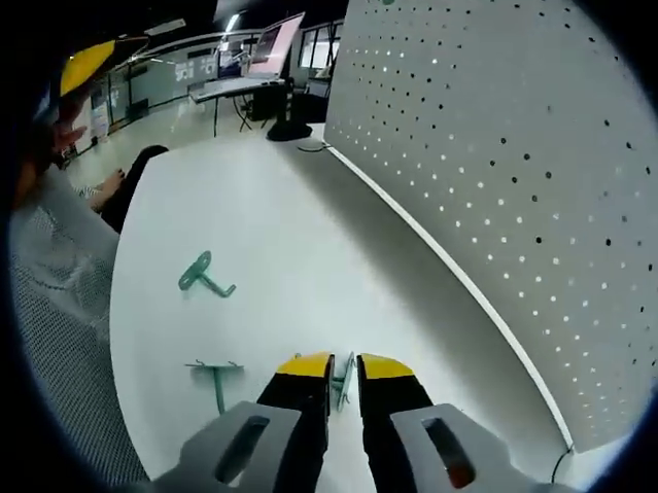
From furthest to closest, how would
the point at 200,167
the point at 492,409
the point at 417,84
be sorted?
the point at 200,167
the point at 417,84
the point at 492,409

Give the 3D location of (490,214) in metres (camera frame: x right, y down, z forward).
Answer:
(0.151, -0.031, 0.162)

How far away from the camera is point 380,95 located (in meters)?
0.236

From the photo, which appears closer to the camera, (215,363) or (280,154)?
(215,363)

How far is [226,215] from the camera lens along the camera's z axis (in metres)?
0.240

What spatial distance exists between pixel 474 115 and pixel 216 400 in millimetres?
317

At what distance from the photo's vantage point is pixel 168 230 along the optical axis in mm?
213

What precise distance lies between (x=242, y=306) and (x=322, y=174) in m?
0.237

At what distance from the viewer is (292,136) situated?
41.8 cm

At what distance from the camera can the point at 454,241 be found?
8.27 inches

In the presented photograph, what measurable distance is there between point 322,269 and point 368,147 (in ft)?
0.663

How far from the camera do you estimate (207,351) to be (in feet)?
0.442

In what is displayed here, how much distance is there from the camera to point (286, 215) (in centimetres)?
25.0

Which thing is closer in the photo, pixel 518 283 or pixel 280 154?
pixel 518 283

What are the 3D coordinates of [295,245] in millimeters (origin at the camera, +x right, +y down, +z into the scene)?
(-35, -1, 220)

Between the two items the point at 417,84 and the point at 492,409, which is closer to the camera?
the point at 492,409

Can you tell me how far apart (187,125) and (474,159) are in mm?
4270

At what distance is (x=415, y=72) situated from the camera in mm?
174

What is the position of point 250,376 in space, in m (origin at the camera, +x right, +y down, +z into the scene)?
(-0.058, 0.093, 0.129)

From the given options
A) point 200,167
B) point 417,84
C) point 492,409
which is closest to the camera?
point 492,409

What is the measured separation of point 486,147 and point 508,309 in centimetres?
16.1

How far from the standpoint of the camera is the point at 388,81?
8.40 inches

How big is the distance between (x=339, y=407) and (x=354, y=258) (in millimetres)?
139
